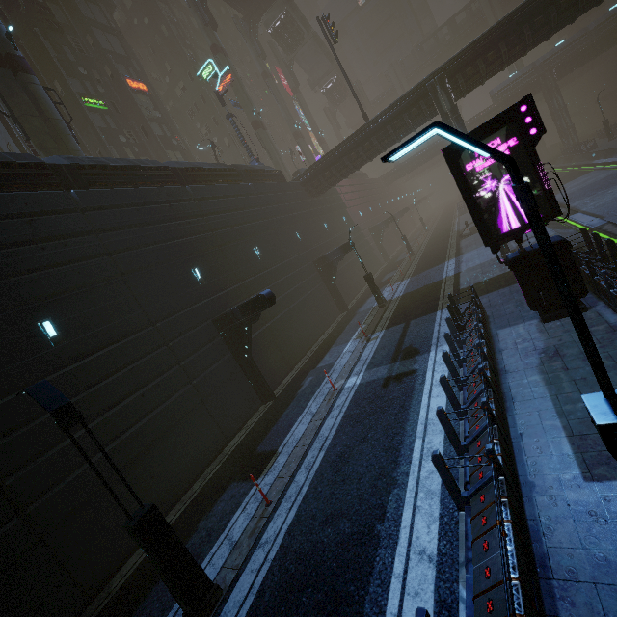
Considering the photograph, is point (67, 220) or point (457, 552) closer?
point (457, 552)

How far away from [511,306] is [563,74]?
177 feet

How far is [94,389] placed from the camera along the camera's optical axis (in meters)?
10.1

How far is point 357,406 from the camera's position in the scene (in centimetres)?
1063

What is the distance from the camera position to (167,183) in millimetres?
16500

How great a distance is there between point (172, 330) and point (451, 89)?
2446 centimetres

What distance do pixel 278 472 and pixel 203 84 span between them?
47286mm

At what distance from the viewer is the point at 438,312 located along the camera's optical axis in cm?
1471

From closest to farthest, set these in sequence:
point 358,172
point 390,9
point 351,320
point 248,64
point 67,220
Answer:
point 67,220
point 351,320
point 358,172
point 248,64
point 390,9

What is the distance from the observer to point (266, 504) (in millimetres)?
8281

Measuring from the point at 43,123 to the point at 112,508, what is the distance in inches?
750

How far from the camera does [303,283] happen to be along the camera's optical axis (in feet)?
74.2

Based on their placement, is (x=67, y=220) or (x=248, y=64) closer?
(x=67, y=220)

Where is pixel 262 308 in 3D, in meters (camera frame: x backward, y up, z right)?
(-13.29, -0.02, -1.97)

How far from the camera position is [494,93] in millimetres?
46625

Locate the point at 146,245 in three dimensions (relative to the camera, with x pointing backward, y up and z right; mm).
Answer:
(-13586, 2781, -7154)

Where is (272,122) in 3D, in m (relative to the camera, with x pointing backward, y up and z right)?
(-56.06, 33.73, -6.57)

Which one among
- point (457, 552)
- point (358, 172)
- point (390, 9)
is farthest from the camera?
point (390, 9)

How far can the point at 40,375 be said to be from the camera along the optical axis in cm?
930

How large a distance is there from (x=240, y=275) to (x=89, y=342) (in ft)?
28.6

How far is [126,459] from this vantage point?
33.1 feet

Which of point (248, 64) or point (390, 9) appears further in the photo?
point (390, 9)

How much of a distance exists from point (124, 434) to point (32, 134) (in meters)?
16.3
